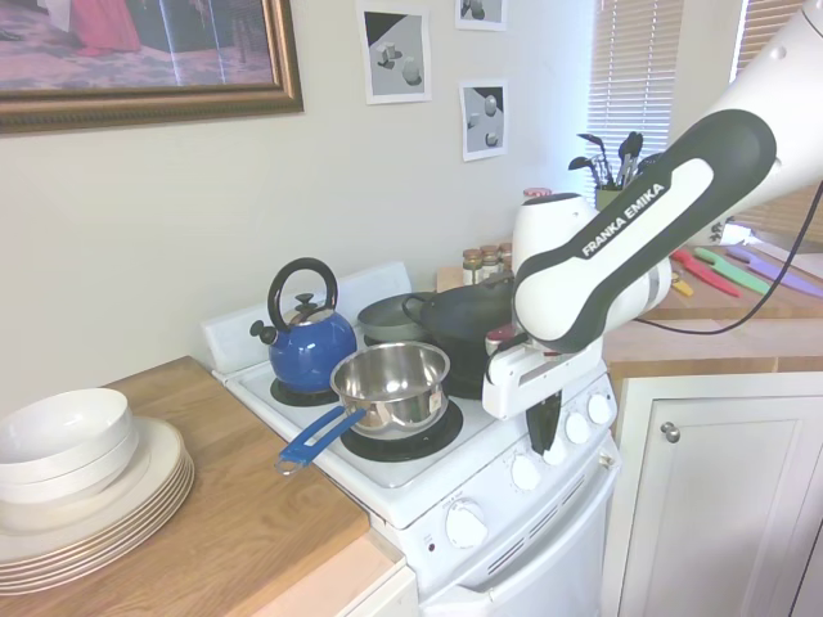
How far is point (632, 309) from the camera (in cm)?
48.2
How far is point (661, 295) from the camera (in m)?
0.511
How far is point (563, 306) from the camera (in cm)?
44.9
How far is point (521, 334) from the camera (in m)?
0.609
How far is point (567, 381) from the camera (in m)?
0.662
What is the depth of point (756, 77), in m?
0.347
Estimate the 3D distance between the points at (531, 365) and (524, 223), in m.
0.171
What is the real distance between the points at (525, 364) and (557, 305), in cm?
16.1
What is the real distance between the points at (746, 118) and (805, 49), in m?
0.052
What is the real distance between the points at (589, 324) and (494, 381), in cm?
17.6
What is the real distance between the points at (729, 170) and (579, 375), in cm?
38.0
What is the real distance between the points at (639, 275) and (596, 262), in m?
0.036
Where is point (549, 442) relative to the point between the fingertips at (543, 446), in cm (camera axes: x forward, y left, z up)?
-1.1, -0.6, 0.8
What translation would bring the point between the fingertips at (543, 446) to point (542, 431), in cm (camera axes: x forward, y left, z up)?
-2.8, 0.9, 2.8
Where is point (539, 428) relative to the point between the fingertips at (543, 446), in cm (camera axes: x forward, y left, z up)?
-2.6, 1.2, 3.1
